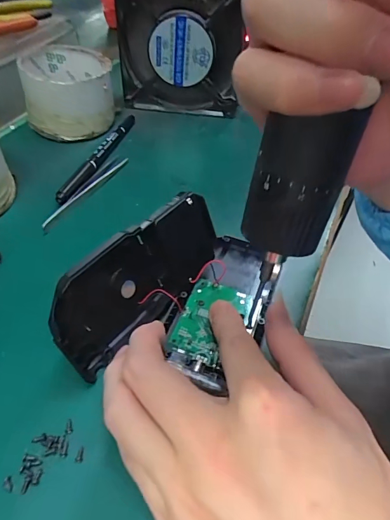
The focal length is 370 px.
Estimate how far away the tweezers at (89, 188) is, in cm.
30.3
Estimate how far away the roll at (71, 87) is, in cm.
35.4
